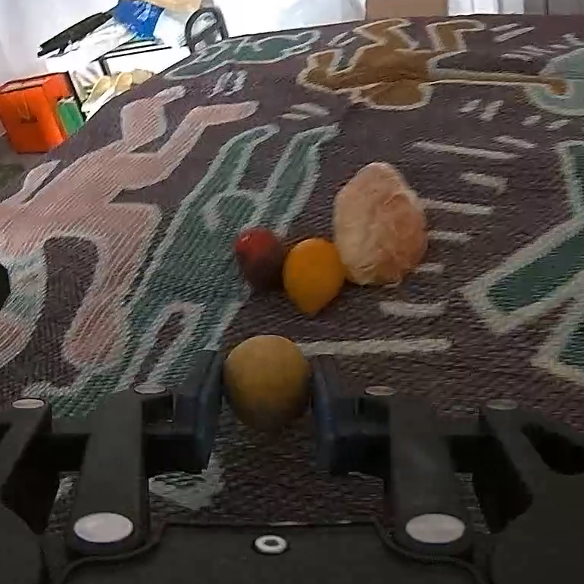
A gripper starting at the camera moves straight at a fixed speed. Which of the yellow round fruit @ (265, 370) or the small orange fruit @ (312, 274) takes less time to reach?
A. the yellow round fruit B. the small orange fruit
A
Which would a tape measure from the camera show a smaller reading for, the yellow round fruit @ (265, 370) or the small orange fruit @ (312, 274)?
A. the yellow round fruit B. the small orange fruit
A
